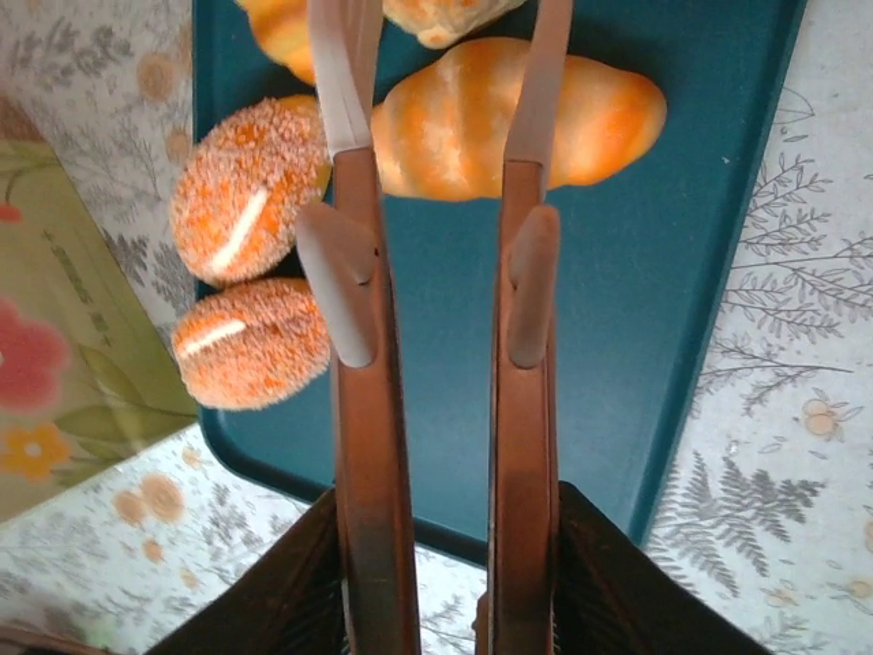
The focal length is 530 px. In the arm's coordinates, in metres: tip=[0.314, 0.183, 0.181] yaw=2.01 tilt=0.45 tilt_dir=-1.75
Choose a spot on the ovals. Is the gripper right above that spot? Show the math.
Ovals: pixel (244, 171)
Going straight down, the gripper lands at: (449, 510)
Gap right in the image ≈ -0.137 m
Gap up in the image ≈ 0.073 m
Image right, in the arm's axes = (cos(yaw), sin(yaw)) = (cos(2.01), sin(2.01)) = (-0.425, 0.905)
Image up, in the arm's axes = (-sin(yaw), cos(yaw)) = (-0.905, -0.425)
Move = gap right × image right + gap up × image up = -0.137 × (-0.425, 0.905) + 0.073 × (-0.905, -0.425) = (-0.008, -0.155) m
Goal = tip + move = (0.314, 0.183) + (-0.008, -0.155) = (0.306, 0.028) m
Distance to move = √((-0.008)² + (-0.155)²) = 0.155 m
Lined up (within 0.02 m)? 0.155 ≥ 0.02, so no
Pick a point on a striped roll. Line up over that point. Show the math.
Striped roll: pixel (600, 115)
Going straight down, the gripper lands at: (449, 510)
Gap right in the image ≈ 0.010 m
Gap up in the image ≈ 0.088 m
Image right, in the arm's axes = (cos(yaw), sin(yaw)) = (cos(2.01), sin(2.01)) = (-0.425, 0.905)
Image up, in the arm's axes = (-sin(yaw), cos(yaw)) = (-0.905, -0.425)
Move = gap right × image right + gap up × image up = 0.010 × (-0.425, 0.905) + 0.088 × (-0.905, -0.425) = (-0.084, -0.028) m
Goal = tip + move = (0.314, 0.183) + (-0.084, -0.028) = (0.230, 0.155) m
Distance to move = √((-0.084)² + (-0.028)²) = 0.089 m
Lined up before moving (within 0.02 m)? 0.089 ≥ 0.02, so no
